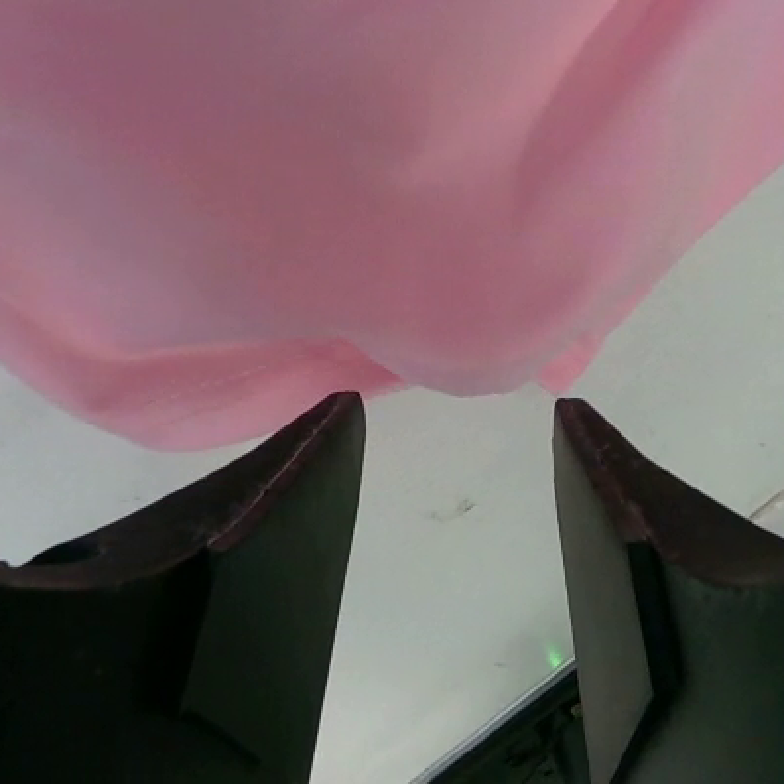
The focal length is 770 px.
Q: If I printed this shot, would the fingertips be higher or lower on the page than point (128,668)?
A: higher
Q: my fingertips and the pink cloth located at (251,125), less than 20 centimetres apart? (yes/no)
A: yes
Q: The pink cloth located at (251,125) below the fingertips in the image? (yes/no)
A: no
